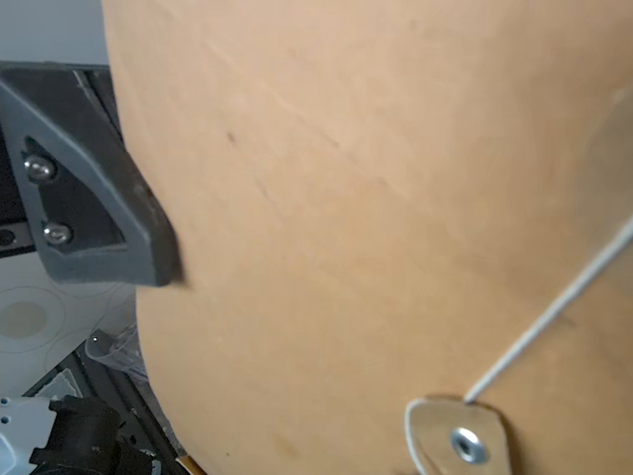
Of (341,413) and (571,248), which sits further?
(341,413)

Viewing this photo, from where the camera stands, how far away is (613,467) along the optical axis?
52mm

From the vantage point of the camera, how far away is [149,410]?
24.76 inches

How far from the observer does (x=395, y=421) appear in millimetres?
81

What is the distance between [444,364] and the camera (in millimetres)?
66

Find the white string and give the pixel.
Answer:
[557, 312]

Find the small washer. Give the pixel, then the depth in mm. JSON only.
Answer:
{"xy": [464, 446], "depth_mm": 70}

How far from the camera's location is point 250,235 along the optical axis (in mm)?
93

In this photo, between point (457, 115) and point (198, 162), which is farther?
point (198, 162)

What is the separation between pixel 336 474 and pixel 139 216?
0.084 meters

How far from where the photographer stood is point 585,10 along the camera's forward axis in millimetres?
37

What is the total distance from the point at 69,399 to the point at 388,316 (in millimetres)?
491

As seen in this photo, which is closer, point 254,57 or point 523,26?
point 523,26

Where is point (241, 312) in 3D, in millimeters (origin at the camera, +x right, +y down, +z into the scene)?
(-17, 18, 110)

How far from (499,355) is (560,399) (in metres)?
0.010

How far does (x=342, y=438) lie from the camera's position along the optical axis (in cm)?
10.0

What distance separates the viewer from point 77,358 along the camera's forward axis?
0.761 meters

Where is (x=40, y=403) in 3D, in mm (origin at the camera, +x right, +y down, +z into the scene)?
(-253, 149, 449)
